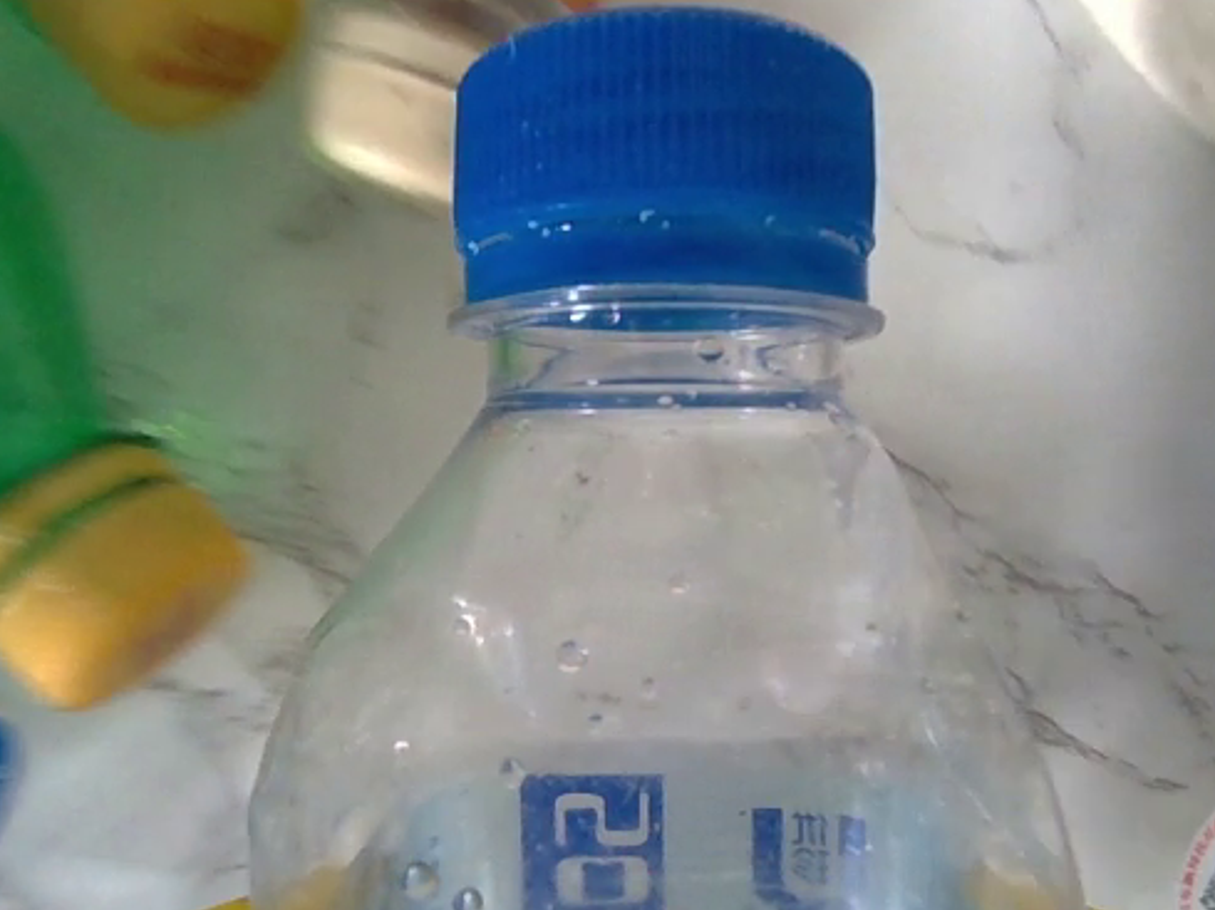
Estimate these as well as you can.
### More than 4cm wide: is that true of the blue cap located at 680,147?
No

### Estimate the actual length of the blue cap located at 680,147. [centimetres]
It measures roughly 3.3cm.

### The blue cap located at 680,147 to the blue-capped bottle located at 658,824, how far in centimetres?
The distance is about 4.7cm.

